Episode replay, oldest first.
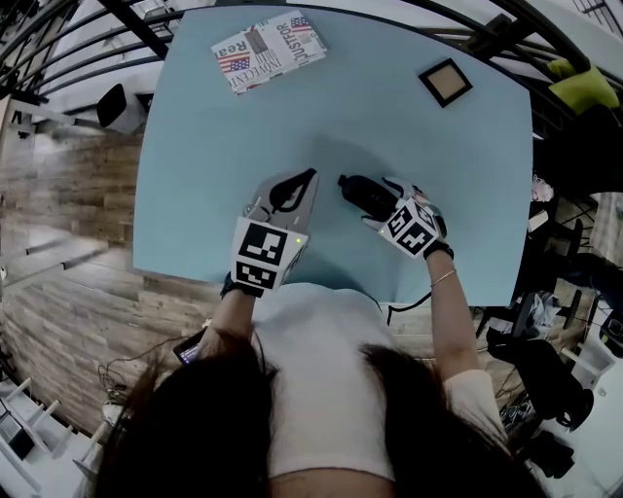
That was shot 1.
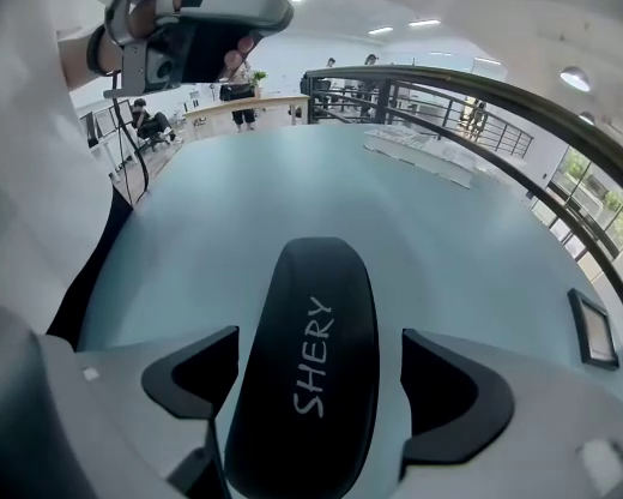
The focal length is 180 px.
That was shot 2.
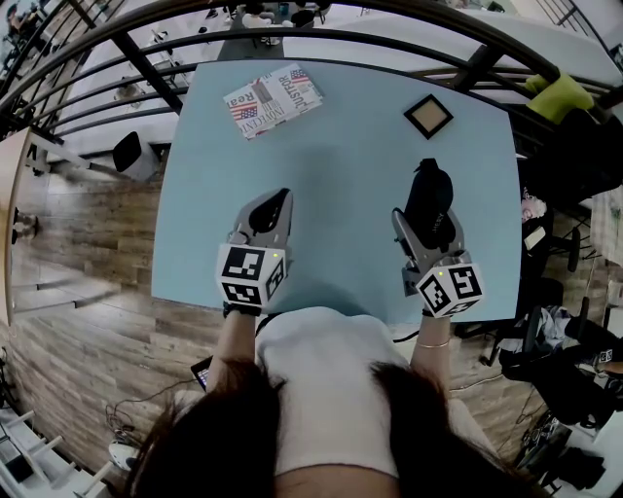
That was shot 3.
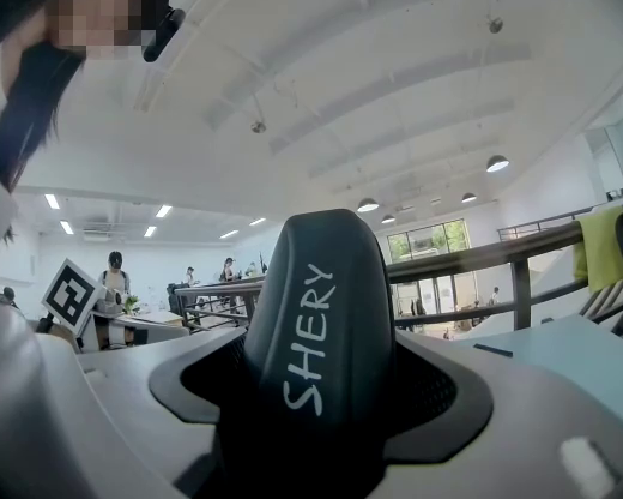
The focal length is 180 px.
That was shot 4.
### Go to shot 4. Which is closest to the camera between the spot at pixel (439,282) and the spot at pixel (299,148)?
The spot at pixel (299,148)

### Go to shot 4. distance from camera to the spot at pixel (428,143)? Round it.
131 inches

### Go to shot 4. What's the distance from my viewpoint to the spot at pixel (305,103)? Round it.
95 inches

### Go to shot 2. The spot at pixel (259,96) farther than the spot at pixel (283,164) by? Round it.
46 inches

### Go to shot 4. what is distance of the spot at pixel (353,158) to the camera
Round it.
152 inches

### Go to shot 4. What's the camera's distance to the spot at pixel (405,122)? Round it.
115 inches

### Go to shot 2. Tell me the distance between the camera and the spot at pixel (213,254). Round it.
7 inches

